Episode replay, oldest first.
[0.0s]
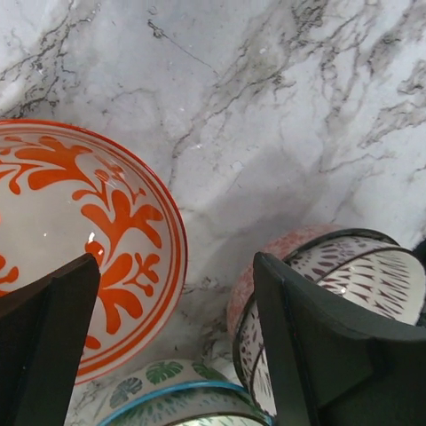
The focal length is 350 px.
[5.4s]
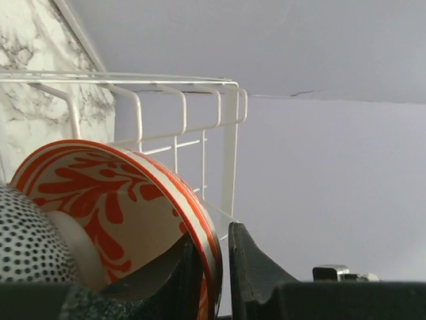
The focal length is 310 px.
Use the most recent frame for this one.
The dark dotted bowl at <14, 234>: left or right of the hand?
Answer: left
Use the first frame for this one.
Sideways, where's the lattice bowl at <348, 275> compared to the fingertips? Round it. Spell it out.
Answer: right by four inches
